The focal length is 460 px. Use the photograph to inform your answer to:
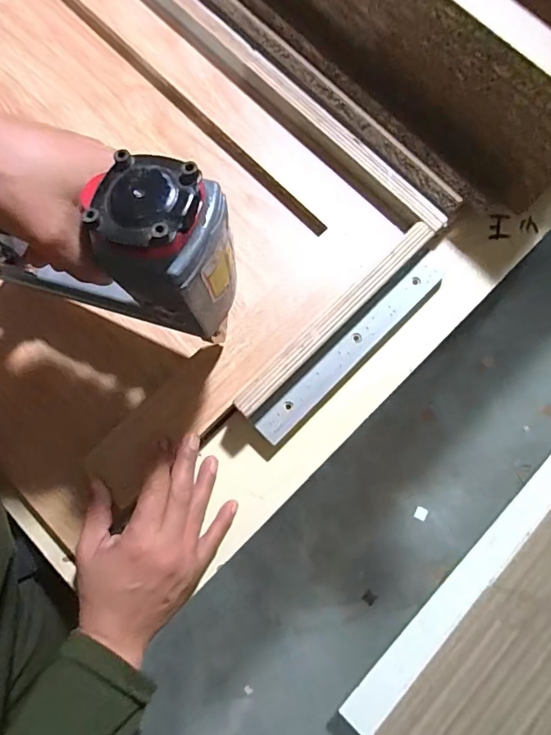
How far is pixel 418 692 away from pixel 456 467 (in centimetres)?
49.1

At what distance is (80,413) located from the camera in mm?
396

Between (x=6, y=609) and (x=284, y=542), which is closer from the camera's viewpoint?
(x=6, y=609)

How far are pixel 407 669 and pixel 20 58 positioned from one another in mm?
1195

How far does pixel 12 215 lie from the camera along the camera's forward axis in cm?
22.5

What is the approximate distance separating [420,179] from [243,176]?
16.0cm

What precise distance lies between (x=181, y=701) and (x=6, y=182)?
3.898 feet

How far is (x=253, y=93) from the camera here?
438 millimetres

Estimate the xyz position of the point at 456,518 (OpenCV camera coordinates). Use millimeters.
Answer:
(426, 355, 1094)

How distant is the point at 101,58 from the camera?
46.3 centimetres

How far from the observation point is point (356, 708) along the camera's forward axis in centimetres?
96.2

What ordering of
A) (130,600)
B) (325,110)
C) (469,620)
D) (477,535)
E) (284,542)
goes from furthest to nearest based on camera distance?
(284,542)
(477,535)
(469,620)
(325,110)
(130,600)

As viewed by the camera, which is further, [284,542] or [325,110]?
[284,542]

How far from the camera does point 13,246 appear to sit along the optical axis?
13.07 inches

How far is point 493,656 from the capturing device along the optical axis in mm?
835

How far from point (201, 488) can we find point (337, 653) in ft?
2.932

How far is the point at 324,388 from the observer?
39.2 cm

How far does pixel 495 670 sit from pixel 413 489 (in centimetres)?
42.4

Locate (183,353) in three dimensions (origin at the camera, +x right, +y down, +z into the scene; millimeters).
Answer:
(-79, -12, 397)

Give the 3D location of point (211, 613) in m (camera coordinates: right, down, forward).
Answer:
(-0.152, 0.579, 1.093)

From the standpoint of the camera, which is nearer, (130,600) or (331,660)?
(130,600)

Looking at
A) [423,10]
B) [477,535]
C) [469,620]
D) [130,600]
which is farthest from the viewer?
[477,535]

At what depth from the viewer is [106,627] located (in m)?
0.322
